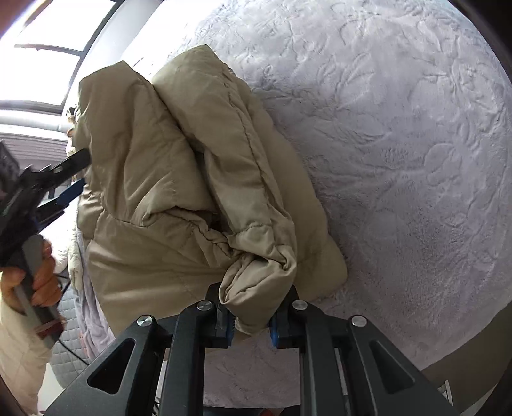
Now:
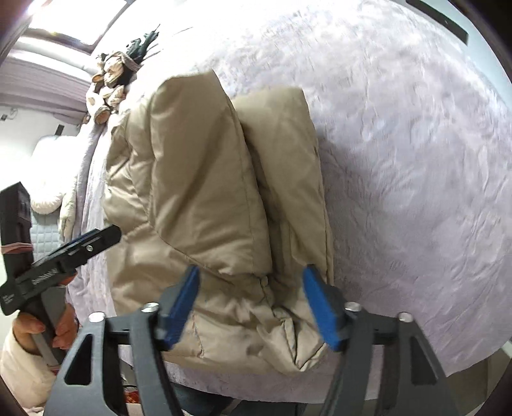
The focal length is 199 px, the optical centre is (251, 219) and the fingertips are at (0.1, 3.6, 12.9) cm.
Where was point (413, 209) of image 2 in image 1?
[377, 91]
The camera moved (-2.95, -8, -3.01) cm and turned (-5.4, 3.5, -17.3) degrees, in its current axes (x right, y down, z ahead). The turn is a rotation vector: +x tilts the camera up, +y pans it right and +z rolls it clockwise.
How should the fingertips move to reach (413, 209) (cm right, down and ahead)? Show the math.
In image 1: (377, 91)
Lens distortion: too large to triangulate
Depth ≈ 15.4 cm
Right of the camera ≈ 16.8 cm
Down from the camera ≈ -1.0 cm
From the fingertips = (right, down, depth) - fingertips = (16.8, -1.0, 15.4) - (0.1, 3.6, 12.9) = (16.7, -4.6, 2.5) cm
Would the fingertips close on that exact spot? no
